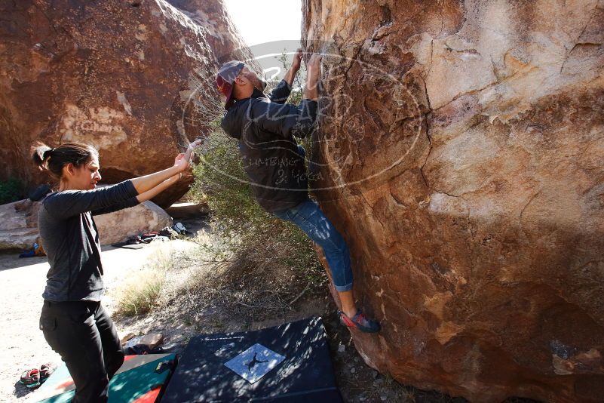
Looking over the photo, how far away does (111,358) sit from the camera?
92.8 inches

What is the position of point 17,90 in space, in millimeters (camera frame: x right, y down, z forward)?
(-5994, -2345, 7961)

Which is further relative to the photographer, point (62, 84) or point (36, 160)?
point (62, 84)

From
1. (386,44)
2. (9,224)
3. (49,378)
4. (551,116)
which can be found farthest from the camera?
(9,224)

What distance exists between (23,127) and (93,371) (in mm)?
8297

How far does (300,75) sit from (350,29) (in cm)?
140

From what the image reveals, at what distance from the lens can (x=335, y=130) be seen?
88.4 inches

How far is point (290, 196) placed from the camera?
236 centimetres

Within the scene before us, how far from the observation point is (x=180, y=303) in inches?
173

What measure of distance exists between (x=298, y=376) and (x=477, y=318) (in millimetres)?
1379

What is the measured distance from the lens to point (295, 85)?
144 inches

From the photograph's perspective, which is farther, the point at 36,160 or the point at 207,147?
the point at 207,147

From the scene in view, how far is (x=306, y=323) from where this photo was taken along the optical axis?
11.2ft

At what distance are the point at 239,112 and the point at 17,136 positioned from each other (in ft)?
28.9

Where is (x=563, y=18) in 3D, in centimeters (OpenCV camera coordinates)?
(103, -72, 149)

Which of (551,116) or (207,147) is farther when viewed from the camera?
(207,147)

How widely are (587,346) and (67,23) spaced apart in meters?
10.1

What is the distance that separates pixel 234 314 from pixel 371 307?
1.92 metres

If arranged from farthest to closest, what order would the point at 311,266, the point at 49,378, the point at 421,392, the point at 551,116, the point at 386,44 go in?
the point at 311,266
the point at 49,378
the point at 421,392
the point at 386,44
the point at 551,116

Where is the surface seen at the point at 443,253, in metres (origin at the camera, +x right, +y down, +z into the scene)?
(0.71, 0.26, 1.90)

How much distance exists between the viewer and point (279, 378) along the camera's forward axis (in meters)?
2.73

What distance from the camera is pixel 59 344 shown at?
195 centimetres

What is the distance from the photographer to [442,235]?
6.07ft
